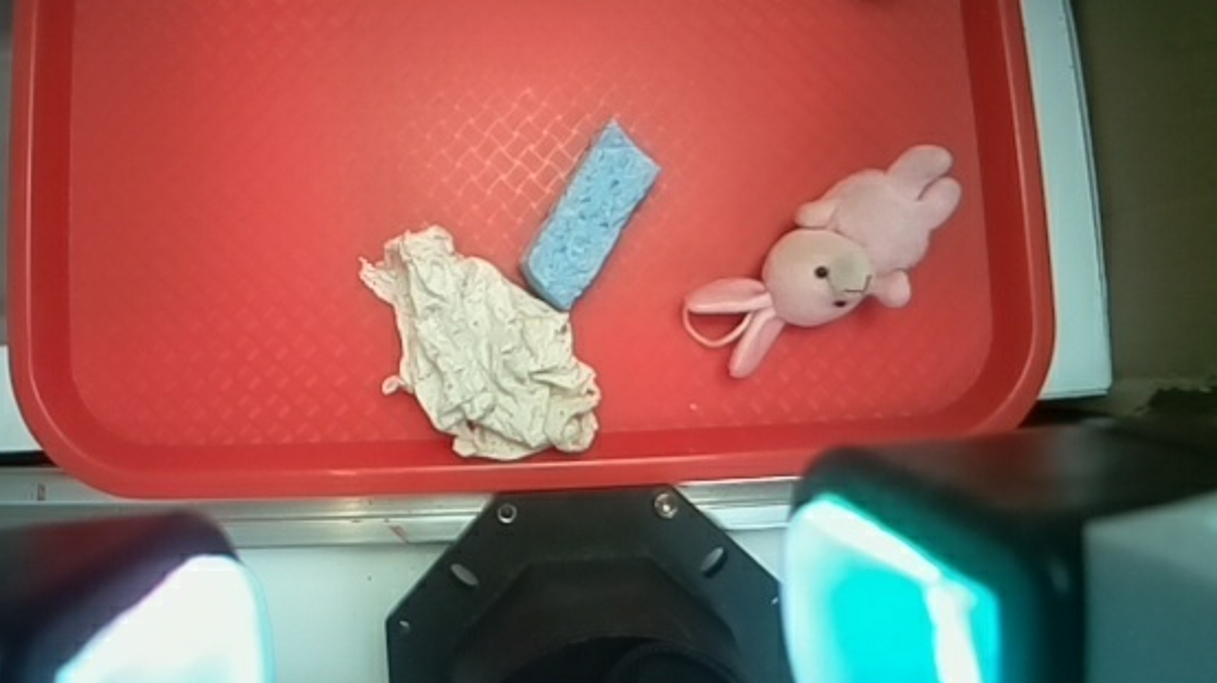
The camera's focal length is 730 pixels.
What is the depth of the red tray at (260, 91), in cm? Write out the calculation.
True size ≈ 41.4 cm
Edges: (14, 130), (1033, 130)
Apparent size = 1033 − 14 = 1019 px
Depth = focal length × true size ÷ apparent size = 730 × 41.4 ÷ 1019 = 29.7 cm
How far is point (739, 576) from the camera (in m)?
0.273
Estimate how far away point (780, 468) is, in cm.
27.4
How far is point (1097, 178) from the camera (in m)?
0.299
